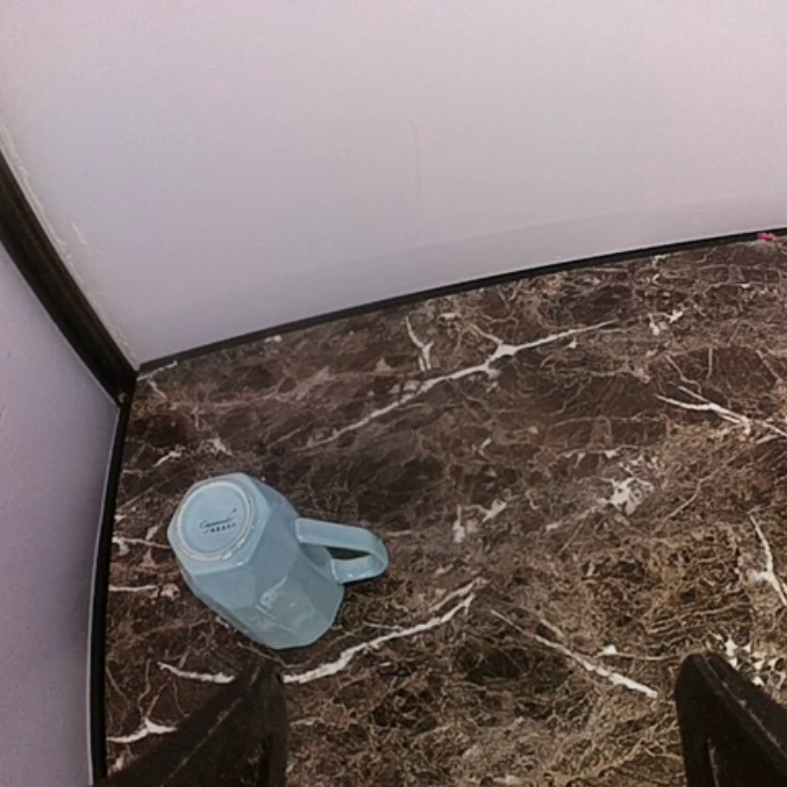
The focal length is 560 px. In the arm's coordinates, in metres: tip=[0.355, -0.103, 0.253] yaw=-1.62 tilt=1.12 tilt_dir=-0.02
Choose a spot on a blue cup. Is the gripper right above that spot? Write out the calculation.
Blue cup: at (258, 561)
Where the gripper would land: (506, 762)
Error right in the image ≈ -0.120 m
Error up in the image ≈ 0.088 m
Image right, in the arm's axes = (cos(yaw), sin(yaw)) = (cos(-1.62), sin(-1.62)) = (-0.049, -0.999)
Image up, in the arm's axes = (-sin(yaw), cos(yaw)) = (0.999, -0.049)
Move = error right × image right + error up × image up = -0.120 × (-0.049, -0.999) + 0.088 × (0.999, -0.049) = (0.094, 0.116) m
Goal = tip + move = (0.355, -0.103) + (0.094, 0.116) = (0.449, 0.013) m
Distance to move = √(0.094² + 0.116²) = 0.149 m
Lined up (within 0.02 m)? 0.149 ≥ 0.02, so no
